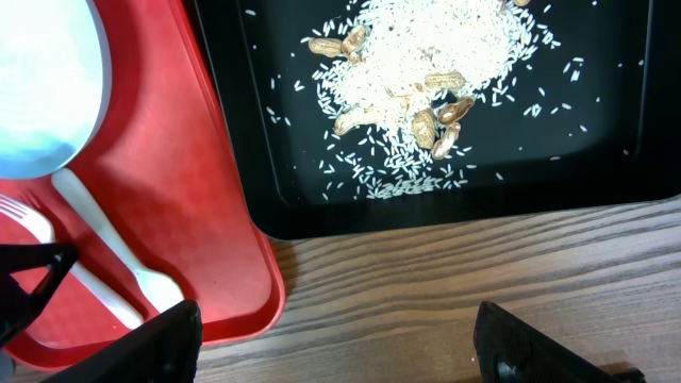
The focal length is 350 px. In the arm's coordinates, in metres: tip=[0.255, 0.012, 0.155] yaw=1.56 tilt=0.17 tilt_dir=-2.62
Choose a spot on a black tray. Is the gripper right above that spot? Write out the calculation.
Black tray: at (615, 32)
Where the gripper would land: (358, 177)
Error right in the image: about 0.152 m
Error up in the image: about 0.095 m
Image right, in the arm's axes = (cos(yaw), sin(yaw)) = (cos(1.56), sin(1.56)) = (0.011, 1.000)
Image up, in the arm's axes = (-sin(yaw), cos(yaw)) = (-1.000, 0.011)
Move = error right * image right + error up * image up = 0.152 * (0.011, 1.000) + 0.095 * (-1.000, 0.011) = (-0.093, 0.153) m
Target = tip + move = (0.255, 0.012) + (-0.093, 0.153) = (0.162, 0.165) m
Distance to move = sqrt((-0.093)^2 + 0.153^2) = 0.179 m
Lined up (within 0.02 m)? 0.179 >= 0.02, so no
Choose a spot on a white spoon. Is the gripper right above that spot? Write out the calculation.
White spoon: at (160, 287)
Where the gripper would land: (358, 177)
Error right in the image: about -0.167 m
Error up in the image: about -0.100 m
Image right, in the arm's axes = (cos(yaw), sin(yaw)) = (cos(1.56), sin(1.56)) = (0.011, 1.000)
Image up, in the arm's axes = (-sin(yaw), cos(yaw)) = (-1.000, 0.011)
Move = error right * image right + error up * image up = -0.167 * (0.011, 1.000) + (-0.100) * (-1.000, 0.011) = (0.098, -0.168) m
Target = tip + move = (0.255, 0.012) + (0.098, -0.168) = (0.353, -0.156) m
Distance to move = sqrt(0.098^2 + (-0.168)^2) = 0.194 m
Lined up (within 0.02 m)? 0.194 >= 0.02, so no
